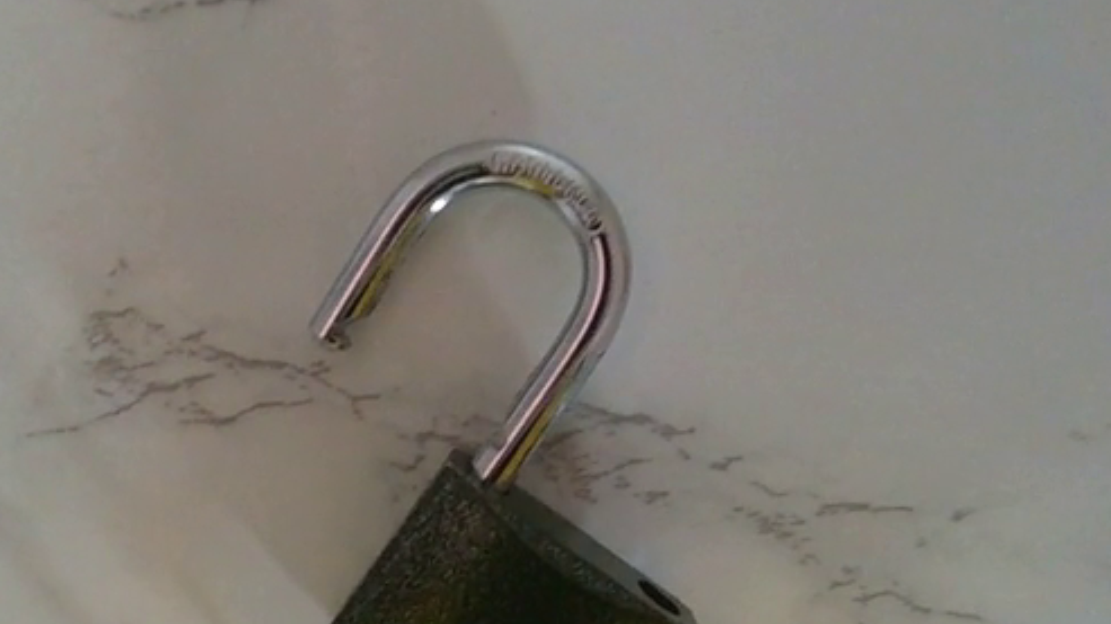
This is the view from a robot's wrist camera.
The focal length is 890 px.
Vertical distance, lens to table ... 0.094 m
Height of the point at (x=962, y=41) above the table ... 0.000 m
